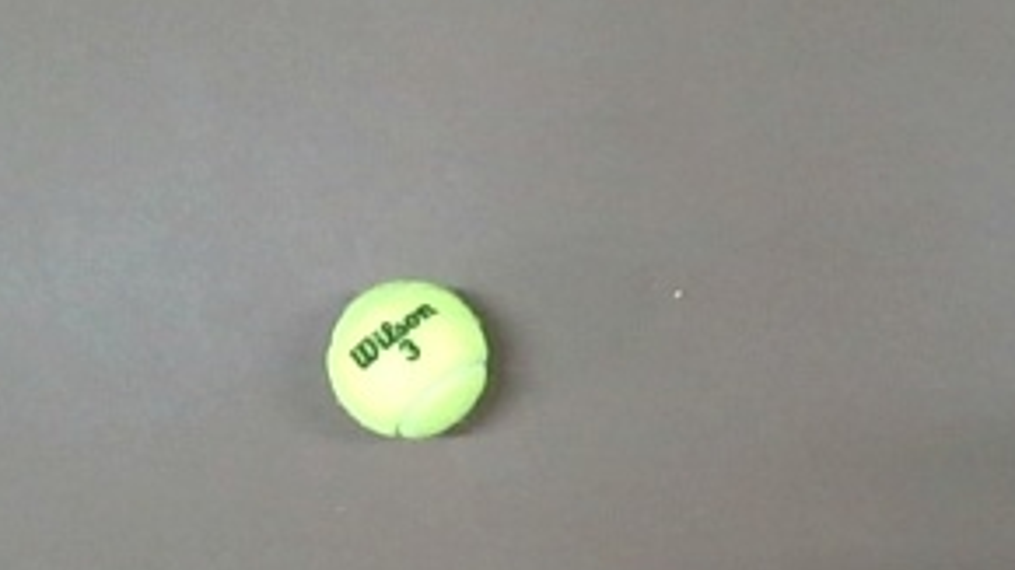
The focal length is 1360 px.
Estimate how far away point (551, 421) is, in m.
0.623
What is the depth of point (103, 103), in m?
0.632
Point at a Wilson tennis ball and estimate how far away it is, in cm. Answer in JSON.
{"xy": [407, 361], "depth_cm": 56.5}
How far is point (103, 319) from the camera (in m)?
0.633
